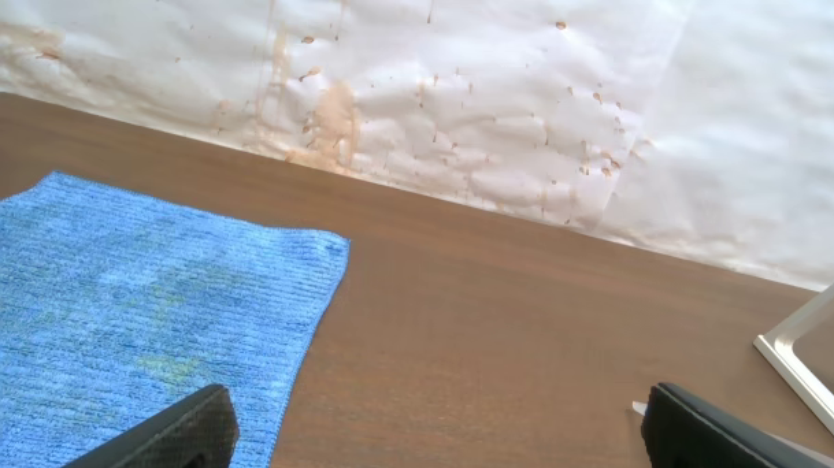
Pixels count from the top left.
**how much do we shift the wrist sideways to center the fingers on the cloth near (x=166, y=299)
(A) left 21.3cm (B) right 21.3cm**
(A)

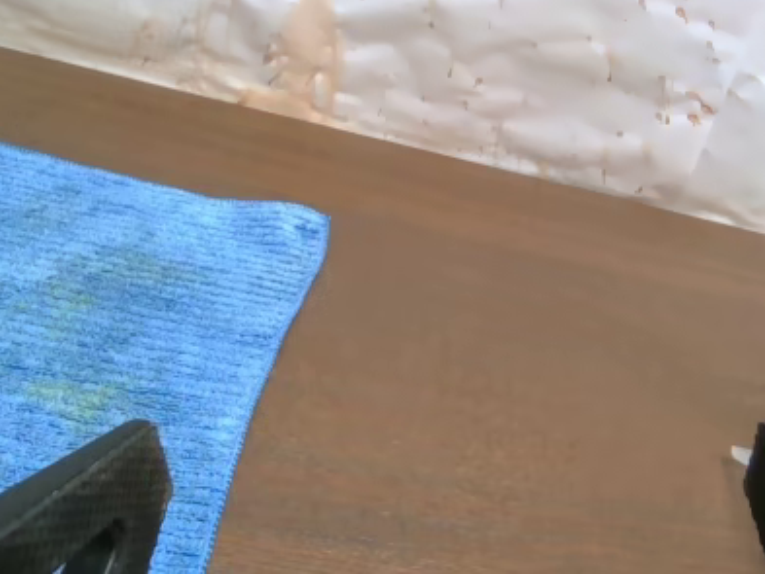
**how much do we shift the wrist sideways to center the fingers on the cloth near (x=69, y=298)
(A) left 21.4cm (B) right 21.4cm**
(A)

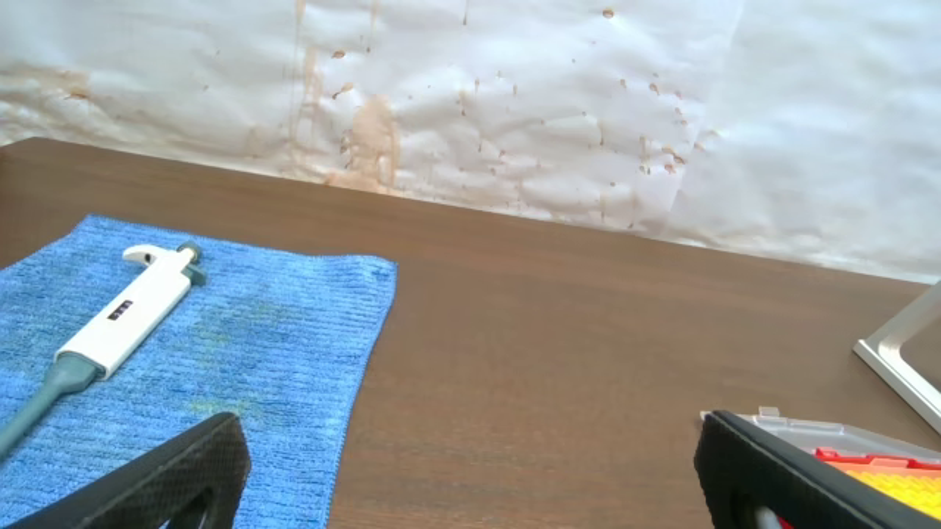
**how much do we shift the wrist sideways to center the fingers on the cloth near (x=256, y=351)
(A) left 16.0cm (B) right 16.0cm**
(A)

